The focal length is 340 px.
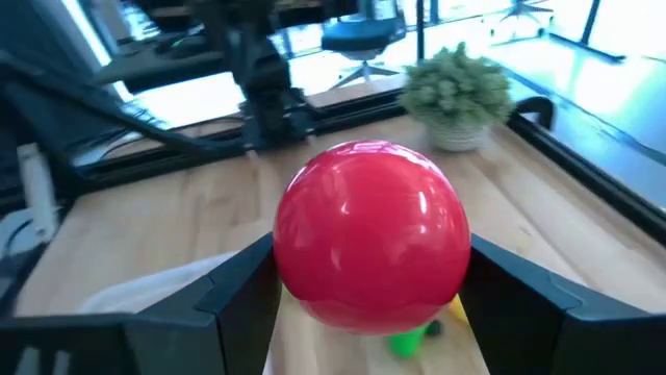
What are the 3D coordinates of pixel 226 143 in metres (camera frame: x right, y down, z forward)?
(-0.201, -0.083, 0.609)

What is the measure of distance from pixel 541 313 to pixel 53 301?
0.528 m

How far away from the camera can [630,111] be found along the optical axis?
217.1cm

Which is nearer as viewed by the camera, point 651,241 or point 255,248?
point 255,248

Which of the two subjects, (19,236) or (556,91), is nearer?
(19,236)

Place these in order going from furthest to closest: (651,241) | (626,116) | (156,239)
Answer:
(626,116) > (156,239) > (651,241)

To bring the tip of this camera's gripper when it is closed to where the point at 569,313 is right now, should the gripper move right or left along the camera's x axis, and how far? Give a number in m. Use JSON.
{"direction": "right", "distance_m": 0.030}

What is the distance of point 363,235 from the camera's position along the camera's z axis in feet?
0.247

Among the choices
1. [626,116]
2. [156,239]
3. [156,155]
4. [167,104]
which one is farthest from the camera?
[626,116]

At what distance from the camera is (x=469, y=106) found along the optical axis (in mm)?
448

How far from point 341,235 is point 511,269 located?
0.130ft

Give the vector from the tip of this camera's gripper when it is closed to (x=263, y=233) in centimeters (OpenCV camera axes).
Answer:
(-10.9, 4.0, 33.9)

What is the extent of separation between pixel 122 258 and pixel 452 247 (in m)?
0.492

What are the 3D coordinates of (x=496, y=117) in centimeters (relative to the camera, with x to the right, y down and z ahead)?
(21.8, -9.9, 46.3)

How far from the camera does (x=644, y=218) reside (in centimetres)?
36.6

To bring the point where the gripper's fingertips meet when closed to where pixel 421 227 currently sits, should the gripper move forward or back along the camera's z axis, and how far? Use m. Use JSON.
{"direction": "back", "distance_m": 0.033}

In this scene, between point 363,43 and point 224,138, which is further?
point 363,43

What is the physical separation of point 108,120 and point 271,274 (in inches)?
21.87

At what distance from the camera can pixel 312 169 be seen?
3.38 inches

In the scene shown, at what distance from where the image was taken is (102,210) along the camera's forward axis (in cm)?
54.1

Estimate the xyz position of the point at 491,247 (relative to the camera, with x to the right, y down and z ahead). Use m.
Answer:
(0.042, 0.016, 0.092)

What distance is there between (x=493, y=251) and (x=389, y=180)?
3.6 centimetres

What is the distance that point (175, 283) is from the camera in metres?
0.403

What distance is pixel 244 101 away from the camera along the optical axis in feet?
1.843

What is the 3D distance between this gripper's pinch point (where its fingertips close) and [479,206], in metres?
0.362

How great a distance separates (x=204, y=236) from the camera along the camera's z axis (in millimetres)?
459
